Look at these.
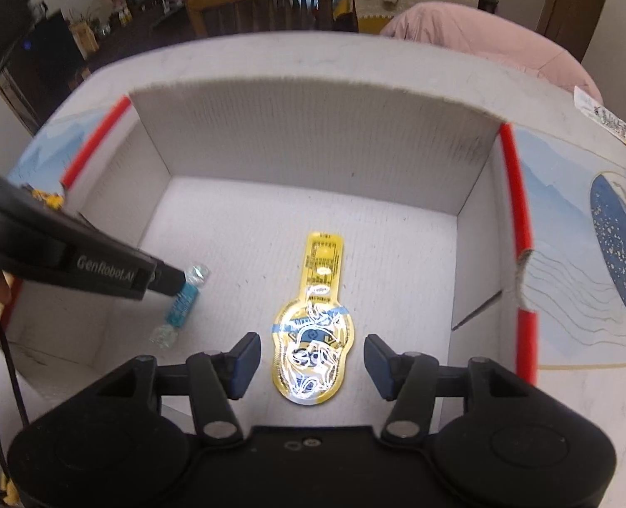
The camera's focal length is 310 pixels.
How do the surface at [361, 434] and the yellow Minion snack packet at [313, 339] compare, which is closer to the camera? The surface at [361, 434]
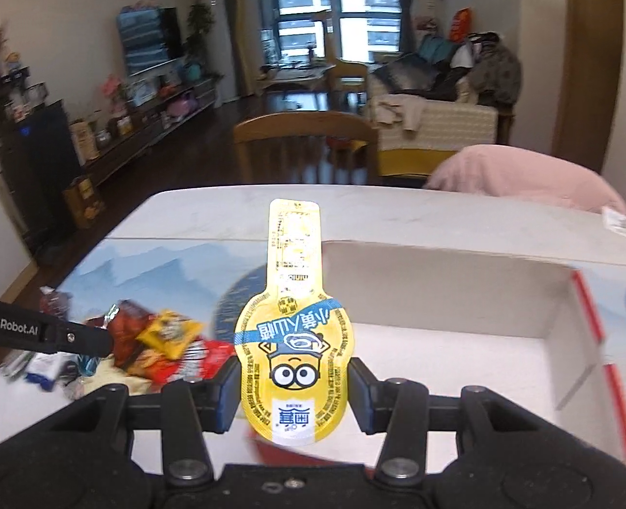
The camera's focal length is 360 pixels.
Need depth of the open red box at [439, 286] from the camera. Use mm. 356 mm
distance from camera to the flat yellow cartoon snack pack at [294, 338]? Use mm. 137 mm
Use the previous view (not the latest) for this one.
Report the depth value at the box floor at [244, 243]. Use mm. 243 mm
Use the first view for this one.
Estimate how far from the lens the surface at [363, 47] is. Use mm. 386 mm
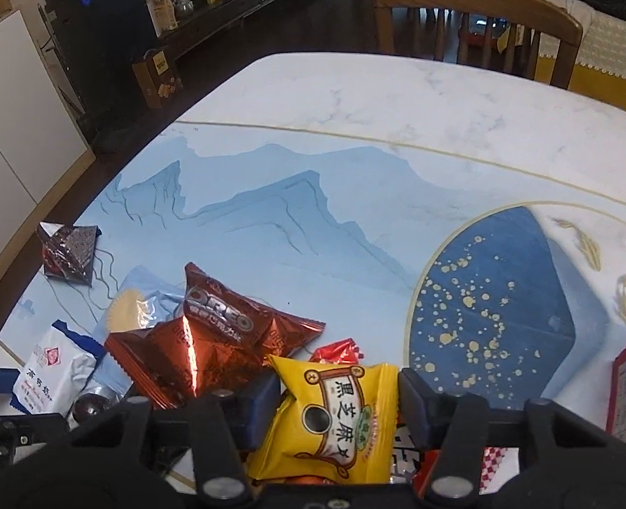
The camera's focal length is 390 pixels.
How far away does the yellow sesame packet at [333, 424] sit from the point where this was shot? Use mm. 121 mm
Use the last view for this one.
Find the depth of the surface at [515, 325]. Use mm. 201 mm
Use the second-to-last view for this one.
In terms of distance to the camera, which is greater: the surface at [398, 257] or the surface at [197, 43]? The surface at [197, 43]
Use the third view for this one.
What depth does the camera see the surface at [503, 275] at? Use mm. 222 mm
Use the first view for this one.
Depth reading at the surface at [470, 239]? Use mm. 198 mm
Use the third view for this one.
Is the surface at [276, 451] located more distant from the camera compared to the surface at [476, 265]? No
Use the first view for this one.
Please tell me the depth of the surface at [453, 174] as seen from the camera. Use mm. 204 mm
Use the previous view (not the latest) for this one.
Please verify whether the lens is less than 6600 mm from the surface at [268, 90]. Yes
